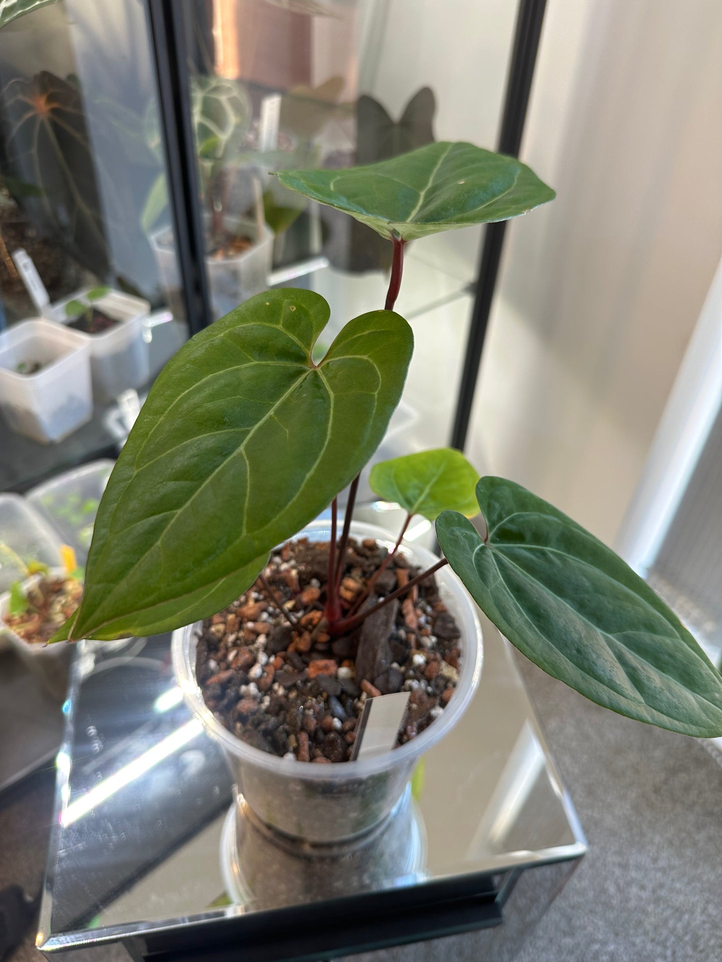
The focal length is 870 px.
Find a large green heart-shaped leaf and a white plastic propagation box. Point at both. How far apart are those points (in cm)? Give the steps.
Large green heart-shaped leaf: at (236, 459), depth ≈ 26.1 cm
White plastic propagation box: at (114, 342), depth ≈ 59.9 cm
Gap in the image plane ≈ 16.0 cm
Depth gap = 59.9 − 26.1 = 33.8 cm
Total distance = √(gap in the image plane² + depth gap²) = √(16.0² + 33.8²) = 37.4 cm
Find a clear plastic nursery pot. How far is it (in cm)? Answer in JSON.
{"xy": [337, 784], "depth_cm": 35.9}
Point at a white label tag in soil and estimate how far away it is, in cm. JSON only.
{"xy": [379, 724], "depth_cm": 33.7}
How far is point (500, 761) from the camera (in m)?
0.467
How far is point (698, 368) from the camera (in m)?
0.568
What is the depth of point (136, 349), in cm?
62.2
